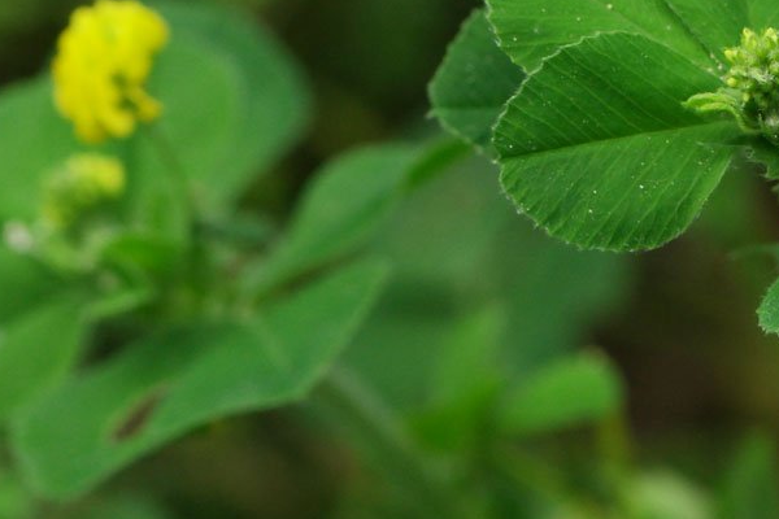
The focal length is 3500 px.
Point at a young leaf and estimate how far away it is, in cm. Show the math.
Position in the image: (186, 380)
Edges: (18, 461), (387, 274)
Size in the image = √((387 − 18)² + (461 − 274)²) = 414 px
Actual size ≈ 1.5 cm
Distance from the camera = focal length × actual size / size in the image = 3500 × 1.5 / 414 = 12.7 cm
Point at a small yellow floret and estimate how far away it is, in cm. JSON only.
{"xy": [109, 68], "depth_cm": 12.3}
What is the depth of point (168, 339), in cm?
12.8
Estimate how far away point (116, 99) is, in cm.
12.4
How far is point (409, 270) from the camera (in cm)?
18.7
